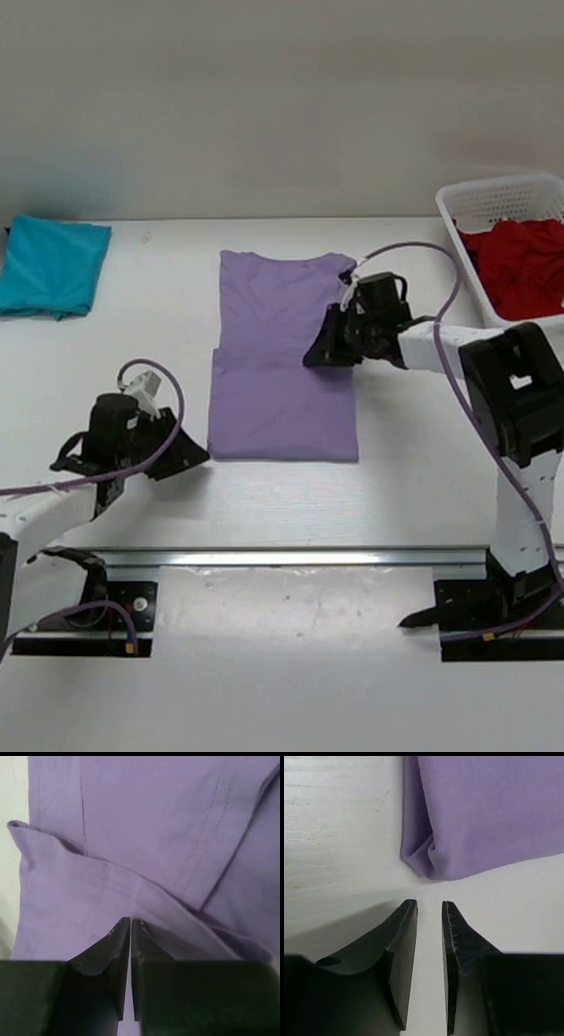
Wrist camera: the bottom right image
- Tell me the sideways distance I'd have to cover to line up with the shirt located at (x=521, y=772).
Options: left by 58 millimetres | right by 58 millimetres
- right by 58 millimetres
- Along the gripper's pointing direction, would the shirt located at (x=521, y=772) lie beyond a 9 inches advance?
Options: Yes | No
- No
